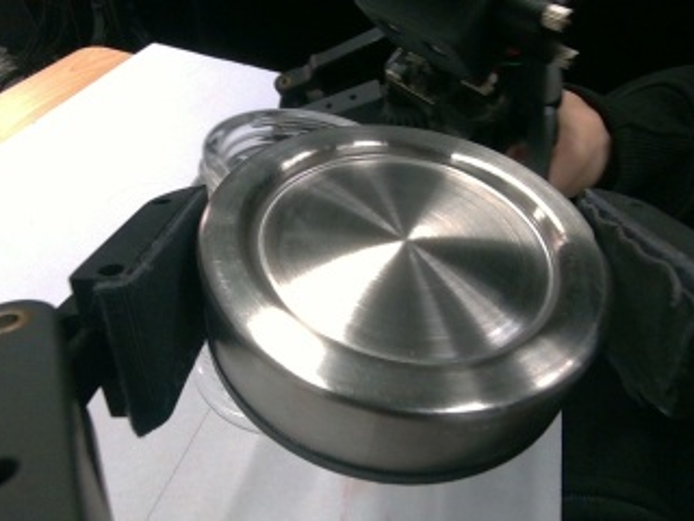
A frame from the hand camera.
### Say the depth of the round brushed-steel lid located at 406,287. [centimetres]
About 7.9cm.

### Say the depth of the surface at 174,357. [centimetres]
About 8.3cm.

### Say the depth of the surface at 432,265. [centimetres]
About 8.2cm.

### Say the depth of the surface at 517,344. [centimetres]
About 7.3cm.

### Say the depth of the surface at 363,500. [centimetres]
About 24.5cm.

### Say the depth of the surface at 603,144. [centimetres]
About 21.0cm.

